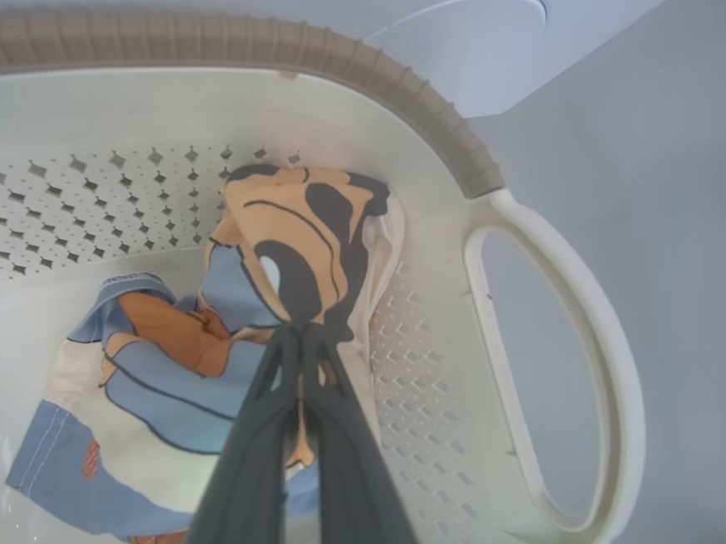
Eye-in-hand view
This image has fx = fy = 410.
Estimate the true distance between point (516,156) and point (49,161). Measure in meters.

Approximately 0.294 meters.

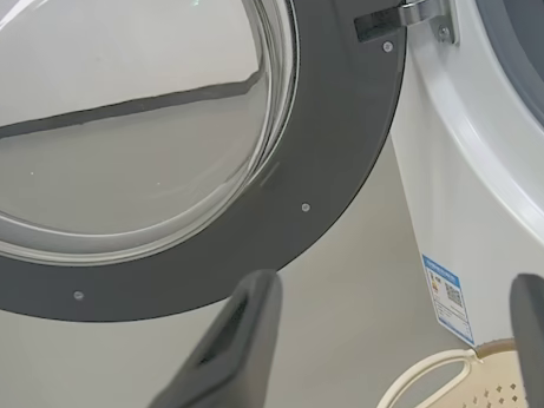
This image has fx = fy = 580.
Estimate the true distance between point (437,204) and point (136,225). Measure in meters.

Approximately 0.280 meters.

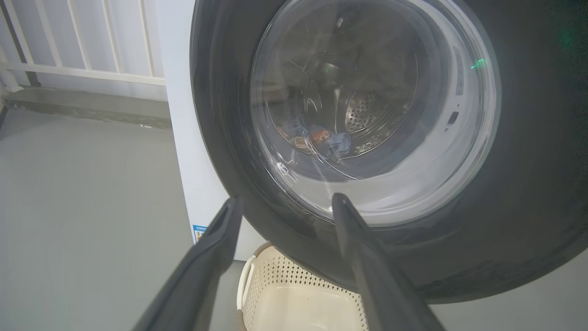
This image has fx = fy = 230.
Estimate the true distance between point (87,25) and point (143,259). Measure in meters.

Approximately 1.038 meters.

